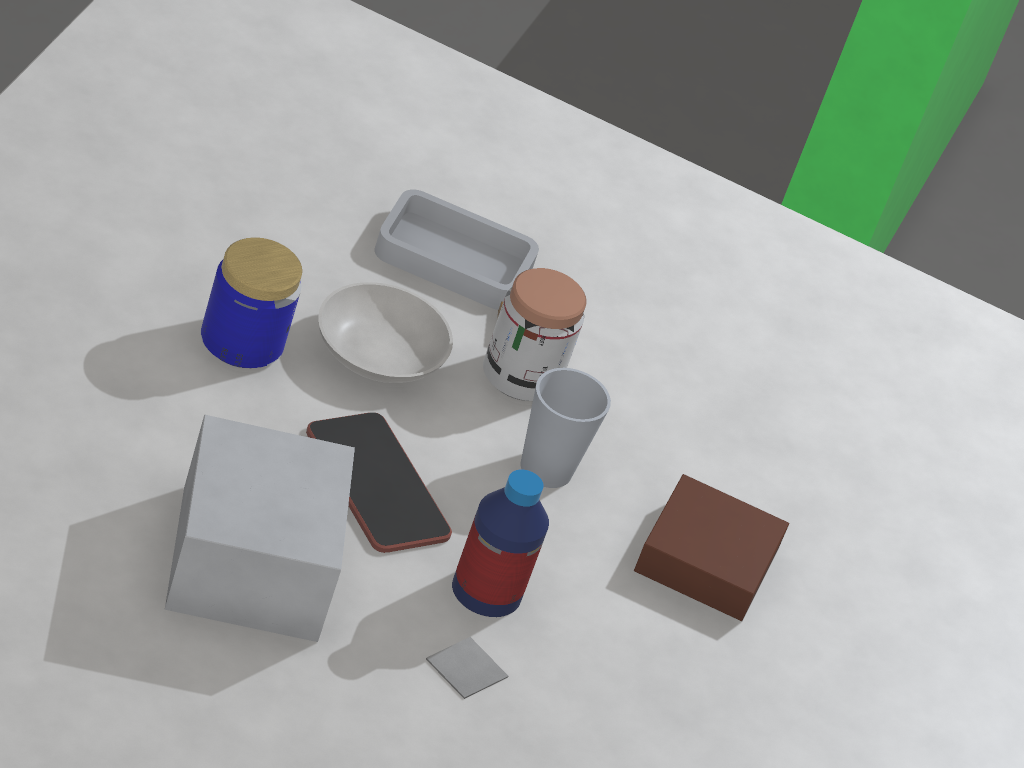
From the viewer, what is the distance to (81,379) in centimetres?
323.0

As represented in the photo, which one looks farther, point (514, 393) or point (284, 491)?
point (514, 393)

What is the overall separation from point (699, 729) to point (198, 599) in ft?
1.413

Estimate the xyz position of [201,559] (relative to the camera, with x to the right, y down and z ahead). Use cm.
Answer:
(-25.0, 14.1, 301.6)

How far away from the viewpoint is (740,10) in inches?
219.62

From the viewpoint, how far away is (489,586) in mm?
3122

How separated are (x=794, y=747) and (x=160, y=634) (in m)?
0.538

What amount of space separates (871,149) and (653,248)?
4.214 ft

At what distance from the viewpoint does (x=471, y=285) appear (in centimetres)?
343.1

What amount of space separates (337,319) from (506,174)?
1.027 ft

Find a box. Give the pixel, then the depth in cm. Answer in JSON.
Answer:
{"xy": [711, 547], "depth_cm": 322.6}

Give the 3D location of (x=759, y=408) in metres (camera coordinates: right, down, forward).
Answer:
(0.227, 0.022, 3.432)

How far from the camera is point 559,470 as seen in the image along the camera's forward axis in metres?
3.264

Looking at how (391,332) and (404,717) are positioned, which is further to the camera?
(391,332)

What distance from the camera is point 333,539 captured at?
3.039 metres

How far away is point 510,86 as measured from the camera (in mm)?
3693

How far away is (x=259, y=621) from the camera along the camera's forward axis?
120.46 inches

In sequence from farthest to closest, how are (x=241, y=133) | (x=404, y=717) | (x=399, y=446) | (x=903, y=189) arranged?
(x=903, y=189)
(x=241, y=133)
(x=399, y=446)
(x=404, y=717)
